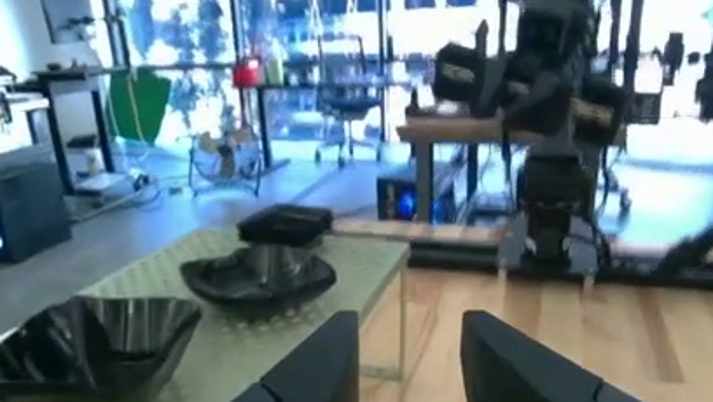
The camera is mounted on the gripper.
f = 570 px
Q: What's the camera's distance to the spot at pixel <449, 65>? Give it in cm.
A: 57.7 centimetres
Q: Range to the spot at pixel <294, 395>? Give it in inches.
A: 2.7 inches
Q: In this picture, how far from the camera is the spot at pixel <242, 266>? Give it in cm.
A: 40.5 centimetres
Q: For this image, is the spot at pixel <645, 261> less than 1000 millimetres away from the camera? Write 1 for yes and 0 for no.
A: 1
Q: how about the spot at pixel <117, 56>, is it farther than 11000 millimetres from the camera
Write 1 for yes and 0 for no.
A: 0
